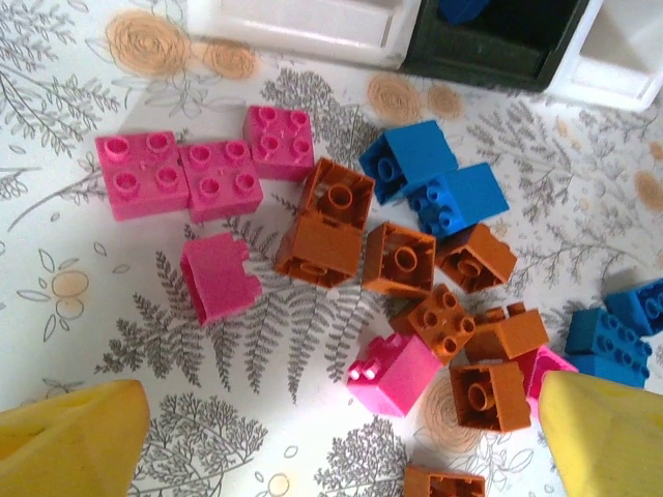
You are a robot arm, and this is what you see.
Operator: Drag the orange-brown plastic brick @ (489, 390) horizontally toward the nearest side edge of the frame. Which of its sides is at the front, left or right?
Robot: right
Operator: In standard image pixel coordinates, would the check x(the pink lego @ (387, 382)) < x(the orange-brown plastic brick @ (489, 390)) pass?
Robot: yes
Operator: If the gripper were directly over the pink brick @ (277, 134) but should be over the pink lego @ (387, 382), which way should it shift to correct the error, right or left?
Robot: right
